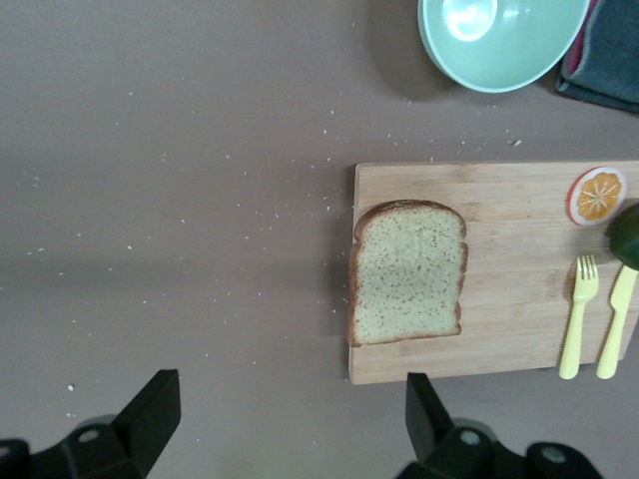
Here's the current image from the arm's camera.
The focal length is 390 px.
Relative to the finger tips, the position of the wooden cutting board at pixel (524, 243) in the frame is higher.
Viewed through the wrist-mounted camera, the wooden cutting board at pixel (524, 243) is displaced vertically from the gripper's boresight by 3.2 cm up.
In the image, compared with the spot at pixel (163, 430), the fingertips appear higher.
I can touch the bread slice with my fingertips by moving 9.2 cm to the right, 2.6 cm up and 18.9 cm forward.
